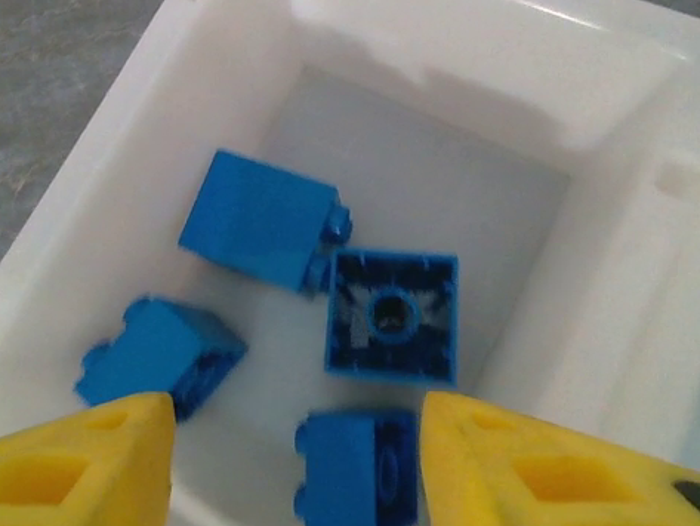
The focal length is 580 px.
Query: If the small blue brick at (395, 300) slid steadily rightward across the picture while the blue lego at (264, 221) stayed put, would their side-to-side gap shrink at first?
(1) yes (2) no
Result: 2
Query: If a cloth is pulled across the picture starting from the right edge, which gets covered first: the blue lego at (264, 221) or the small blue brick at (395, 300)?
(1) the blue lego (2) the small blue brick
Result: 2
